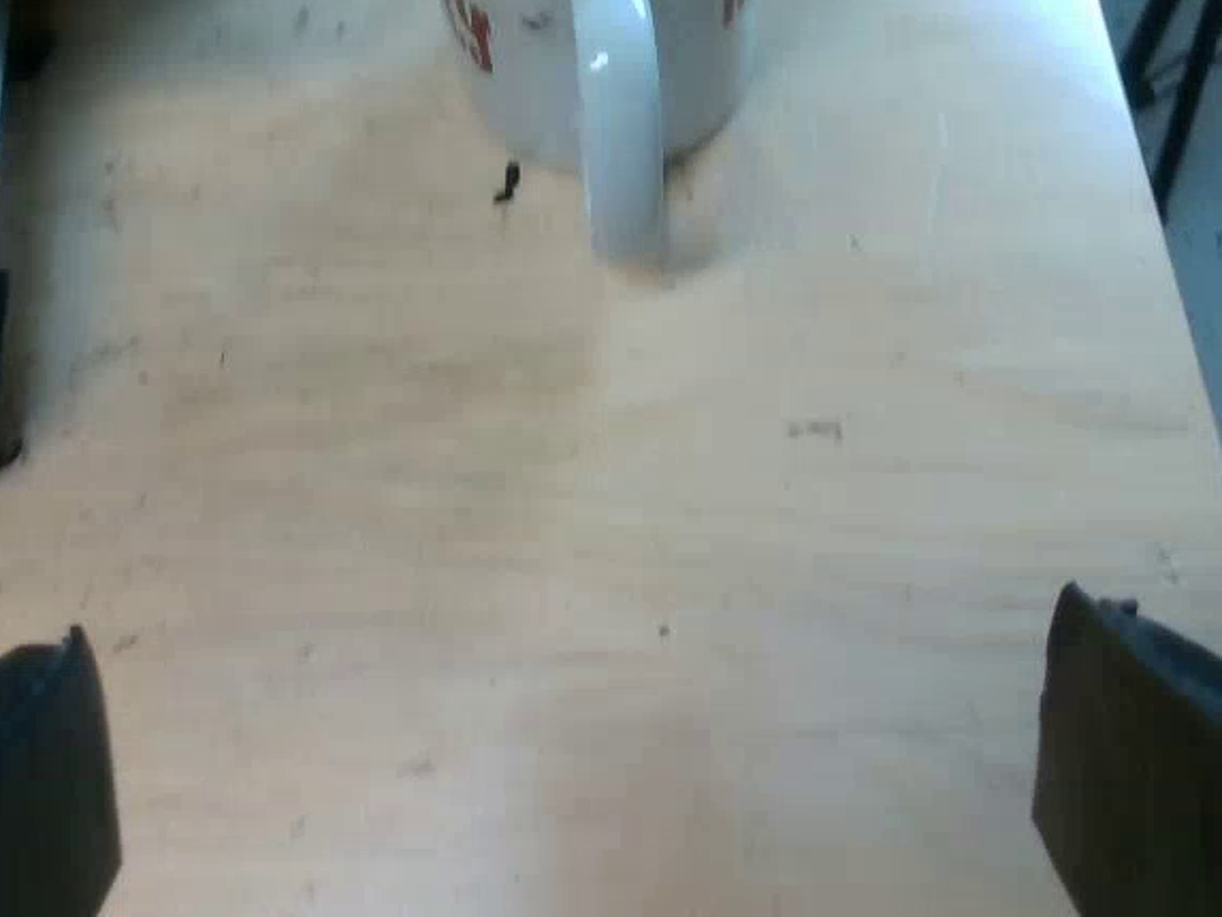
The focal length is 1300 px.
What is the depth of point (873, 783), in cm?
28.4
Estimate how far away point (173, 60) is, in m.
0.383
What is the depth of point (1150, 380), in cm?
31.5
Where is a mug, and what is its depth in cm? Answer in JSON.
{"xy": [598, 9], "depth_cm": 26.4}
